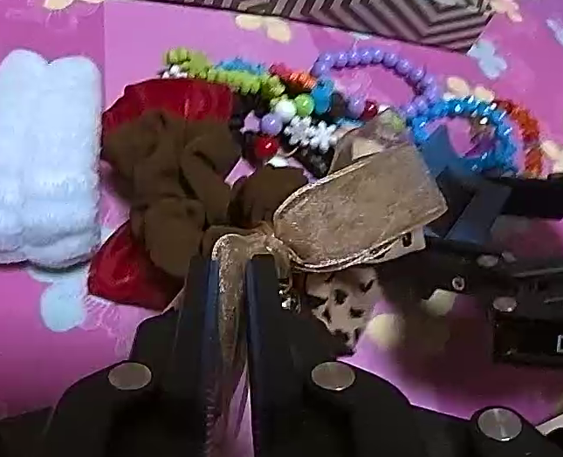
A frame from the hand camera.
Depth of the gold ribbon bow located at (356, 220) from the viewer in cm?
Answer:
15.6 cm
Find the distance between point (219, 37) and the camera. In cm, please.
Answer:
26.5 cm
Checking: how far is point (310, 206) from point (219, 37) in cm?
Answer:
15.0 cm
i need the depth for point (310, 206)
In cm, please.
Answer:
15.4 cm
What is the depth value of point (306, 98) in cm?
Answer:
22.5 cm
